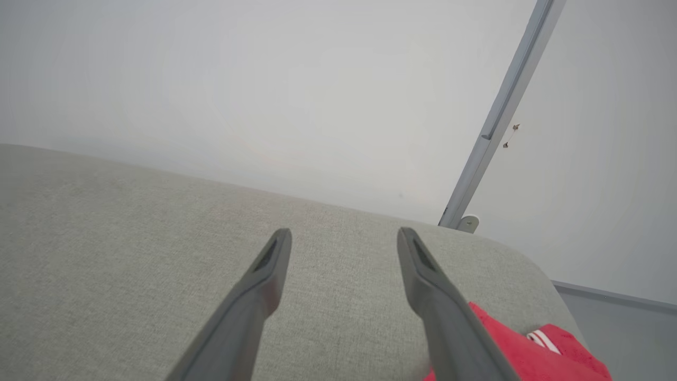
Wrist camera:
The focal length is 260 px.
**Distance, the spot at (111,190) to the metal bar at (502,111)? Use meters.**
About 0.638 m.

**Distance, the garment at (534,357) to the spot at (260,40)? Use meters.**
About 0.527 m.

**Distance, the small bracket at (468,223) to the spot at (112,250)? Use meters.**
About 0.654 m.

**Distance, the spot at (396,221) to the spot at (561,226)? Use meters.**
About 0.459 m.

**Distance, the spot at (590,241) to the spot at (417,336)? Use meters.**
About 0.624 m.

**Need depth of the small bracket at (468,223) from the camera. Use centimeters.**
The depth is 62.2 cm.

